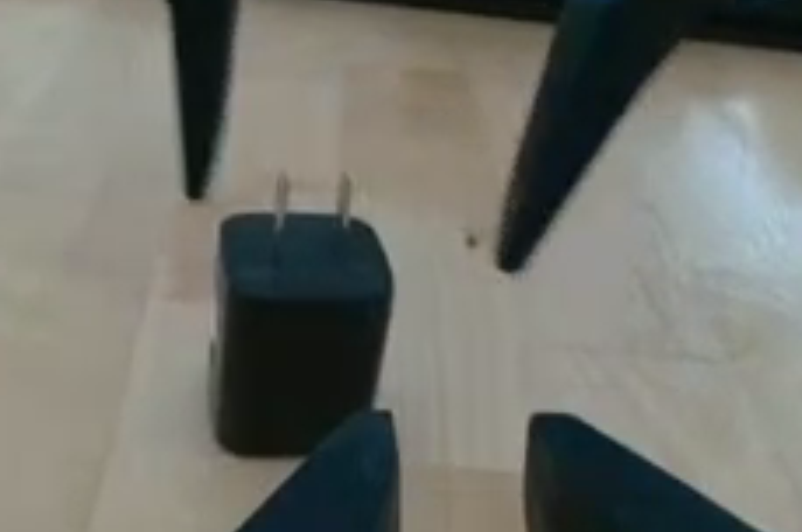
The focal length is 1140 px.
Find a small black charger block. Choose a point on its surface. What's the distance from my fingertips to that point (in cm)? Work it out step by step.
Where the fingertips would meet: at (457, 451), depth ≈ 11.0 cm
Small black charger block: at (309, 292), depth ≈ 20.4 cm
Ahead = object depth - fingertip depth = 20.4 - 11.0 = 9.4 cm
Right of the fingertips ≈ -1.8 cm
Down from the fingertips ≈ -1.2 cm
Total distance = sqrt(ahead^2 + right^2 + down^2) = sqrt(9.4^2 + (-1.8)^2 + (-1.2)^2) = 9.6 cm
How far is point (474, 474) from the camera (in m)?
0.23
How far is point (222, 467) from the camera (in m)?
0.22
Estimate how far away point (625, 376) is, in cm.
26.2
